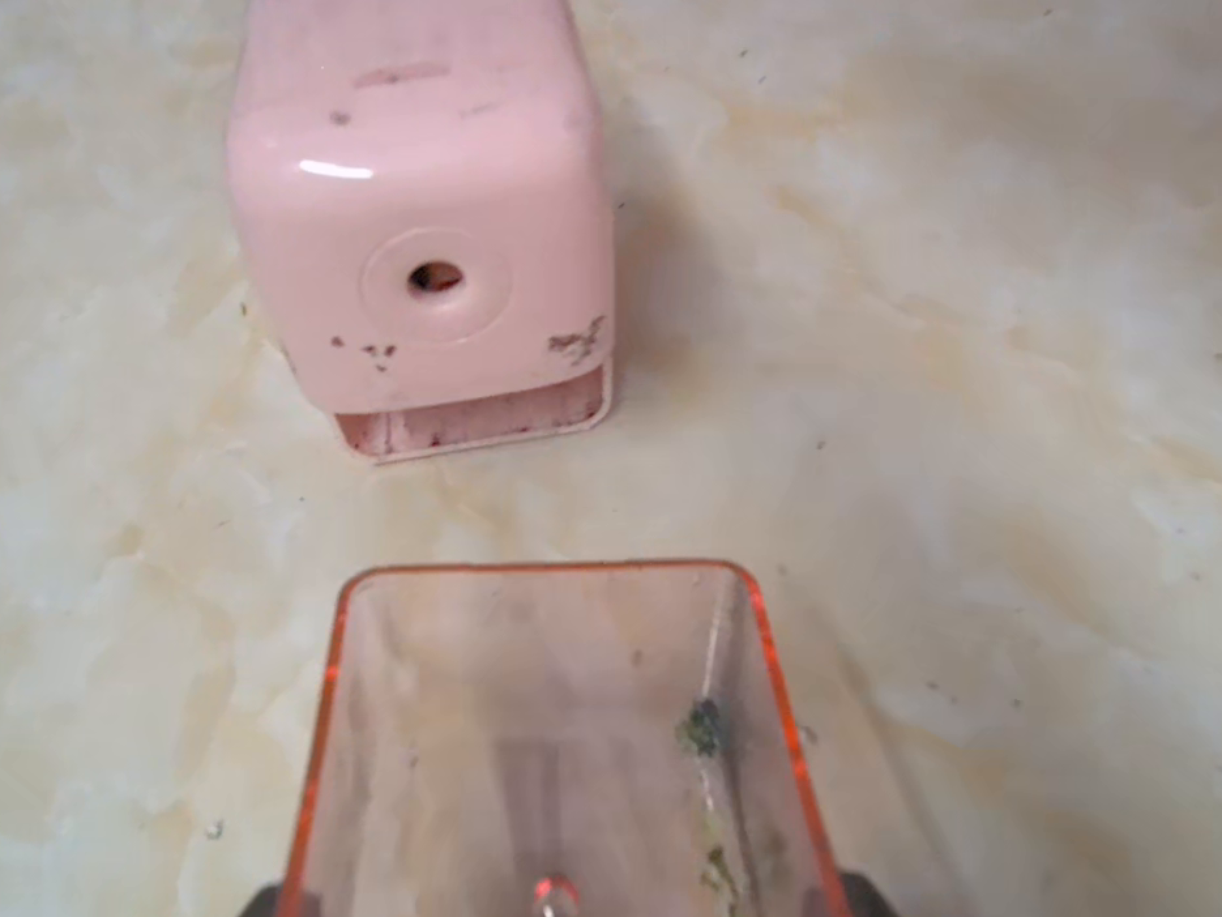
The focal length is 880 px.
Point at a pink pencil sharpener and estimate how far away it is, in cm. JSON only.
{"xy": [424, 182], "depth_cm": 11.8}
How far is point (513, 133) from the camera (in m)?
0.12
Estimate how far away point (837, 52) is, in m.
0.25
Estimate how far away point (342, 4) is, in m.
0.13
